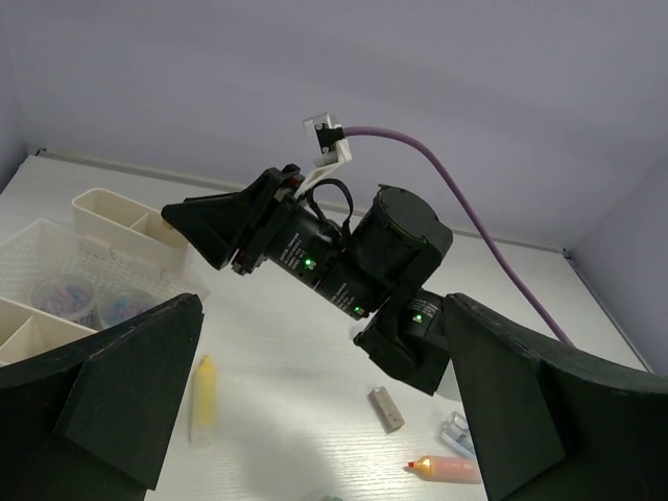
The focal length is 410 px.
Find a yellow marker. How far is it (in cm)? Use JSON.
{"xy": [203, 423], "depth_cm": 42.8}
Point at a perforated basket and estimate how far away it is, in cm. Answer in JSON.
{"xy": [45, 251], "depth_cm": 44.7}
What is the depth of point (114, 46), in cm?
57.7
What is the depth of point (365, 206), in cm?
85.0
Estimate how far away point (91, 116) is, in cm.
64.1
